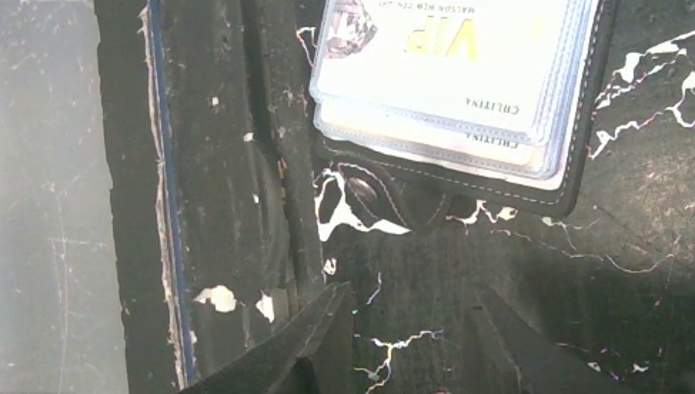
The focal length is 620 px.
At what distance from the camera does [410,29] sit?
198 millimetres

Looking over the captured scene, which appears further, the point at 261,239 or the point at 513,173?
the point at 261,239

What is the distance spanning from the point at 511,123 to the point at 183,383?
0.697 ft

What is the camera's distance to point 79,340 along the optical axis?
1.249ft

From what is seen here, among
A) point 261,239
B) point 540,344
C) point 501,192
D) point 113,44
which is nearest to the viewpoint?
point 540,344

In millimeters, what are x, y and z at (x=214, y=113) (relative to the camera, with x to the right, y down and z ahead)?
(-60, -38, 296)

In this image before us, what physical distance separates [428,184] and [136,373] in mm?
211

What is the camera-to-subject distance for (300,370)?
0.316ft

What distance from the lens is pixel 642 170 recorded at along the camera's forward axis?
159 millimetres

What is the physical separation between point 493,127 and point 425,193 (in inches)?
1.58

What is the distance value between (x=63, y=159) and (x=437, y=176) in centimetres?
27.5

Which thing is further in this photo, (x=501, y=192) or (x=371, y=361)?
(x=371, y=361)

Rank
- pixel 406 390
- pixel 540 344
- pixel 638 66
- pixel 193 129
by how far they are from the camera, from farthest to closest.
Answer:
pixel 193 129
pixel 406 390
pixel 638 66
pixel 540 344

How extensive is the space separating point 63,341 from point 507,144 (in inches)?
12.86

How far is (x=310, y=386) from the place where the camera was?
0.10 meters

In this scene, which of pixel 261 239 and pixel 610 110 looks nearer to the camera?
pixel 610 110

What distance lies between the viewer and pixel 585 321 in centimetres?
17.0

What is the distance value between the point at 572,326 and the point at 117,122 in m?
0.27

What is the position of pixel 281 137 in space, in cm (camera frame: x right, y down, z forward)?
(-2.6, -2.5, 26.4)

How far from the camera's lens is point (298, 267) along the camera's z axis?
0.26 metres

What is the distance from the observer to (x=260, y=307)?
27.4 centimetres

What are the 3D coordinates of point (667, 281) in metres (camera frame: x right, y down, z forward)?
(0.085, 0.022, 0.155)

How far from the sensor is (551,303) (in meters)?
0.18
